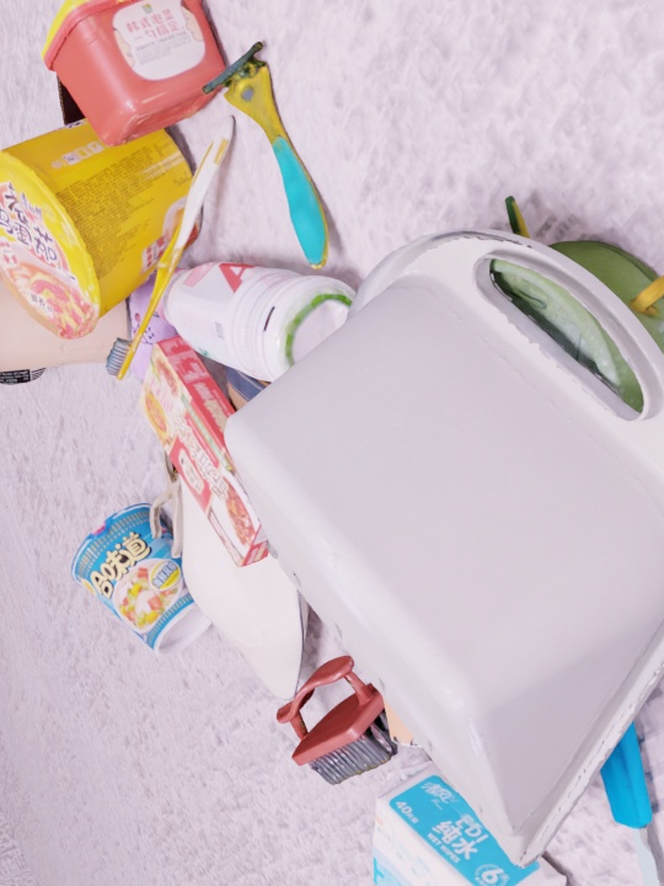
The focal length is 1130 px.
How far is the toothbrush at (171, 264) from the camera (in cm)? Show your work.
Edge pixels: (232, 117), (116, 378)
Actual size across the line of sight ~ 18.4 cm
Size in pixels = sqrt((232 - 116)**2 + (378 - 117)**2) = 286 px
Depth = focal length * actual size / size in pixels = 1130 * 18.4 / 286 = 72.7 cm
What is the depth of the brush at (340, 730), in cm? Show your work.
Edge pixels: (315, 670), (358, 775)
Actual size across the line of sight ~ 7.8 cm
Size in pixels = sqrt((358 - 315)**2 + (775 - 670)**2) = 113 px
Depth = focal length * actual size / size in pixels = 1130 * 7.8 / 113 = 78.0 cm
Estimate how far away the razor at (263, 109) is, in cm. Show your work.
Edge pixels: (240, 57), (318, 269)
Actual size across the line of sight ~ 12.8 cm
Size in pixels = sqrt((318 - 240)**2 + (269 - 57)**2) = 226 px
Depth = focal length * actual size / size in pixels = 1130 * 12.8 / 226 = 64.0 cm
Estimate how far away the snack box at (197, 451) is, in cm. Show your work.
Edge pixels: (154, 346), (266, 556)
Actual size across the line of sight ~ 16.5 cm
Size in pixels = sqrt((266 - 154)**2 + (556 - 346)**2) = 238 px
Depth = focal length * actual size / size in pixels = 1130 * 16.5 / 238 = 78.3 cm
